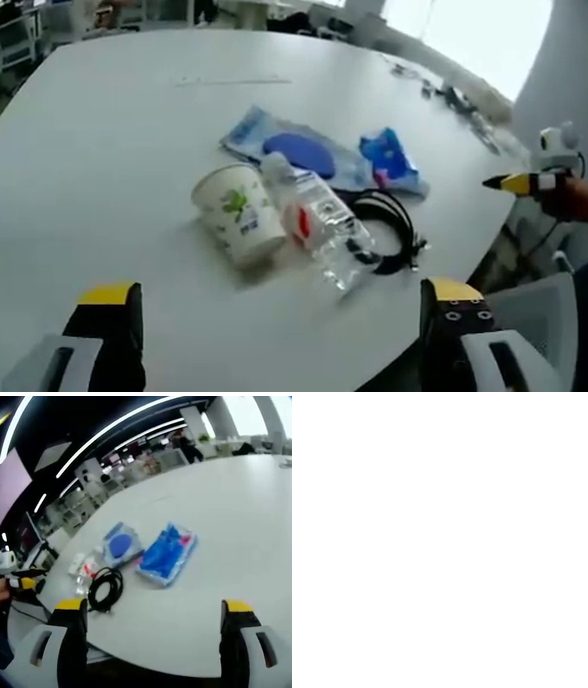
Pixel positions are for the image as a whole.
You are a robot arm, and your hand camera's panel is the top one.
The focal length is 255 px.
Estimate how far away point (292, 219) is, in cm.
25.6
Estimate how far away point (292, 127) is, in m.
0.413
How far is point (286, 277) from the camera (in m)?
0.237
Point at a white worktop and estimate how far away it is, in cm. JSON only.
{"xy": [104, 145], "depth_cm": 31.5}
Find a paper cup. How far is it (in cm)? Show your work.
Location: (238, 213)
Endpoints: (209, 229), (270, 200)
Span in the image = √((270 − 209)² + (229 − 200)²) = 68 px
True span ≈ 6.2 cm
Distance = focal length × true span ÷ span in the image = 255 × 6.2 ÷ 68 = 23.2 cm
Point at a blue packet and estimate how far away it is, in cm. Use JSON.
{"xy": [388, 161], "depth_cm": 40.2}
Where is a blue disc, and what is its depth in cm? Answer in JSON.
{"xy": [294, 148], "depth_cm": 37.5}
